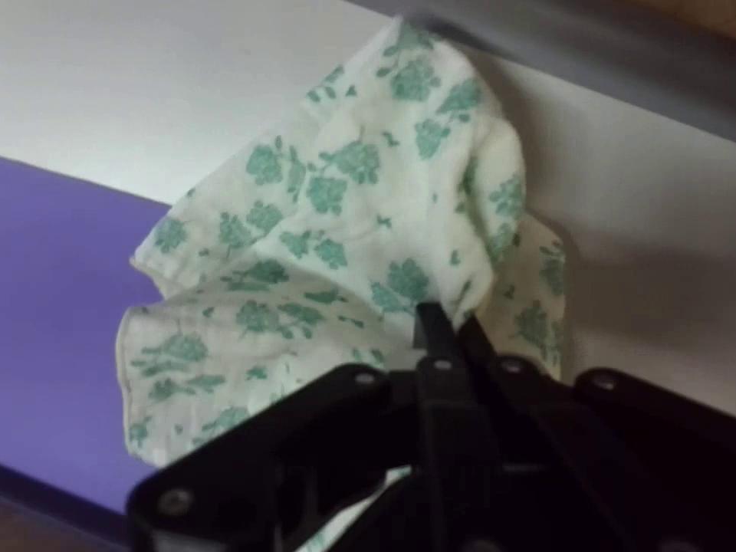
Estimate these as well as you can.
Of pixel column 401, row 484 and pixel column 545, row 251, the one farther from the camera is pixel column 545, row 251.
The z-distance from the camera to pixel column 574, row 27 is 7.9in.
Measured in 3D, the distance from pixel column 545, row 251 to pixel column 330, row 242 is 2.9in.
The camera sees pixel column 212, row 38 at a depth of 8.1in.
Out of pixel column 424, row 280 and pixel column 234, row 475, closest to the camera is pixel column 234, row 475.
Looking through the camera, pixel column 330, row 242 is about 7.5in away.
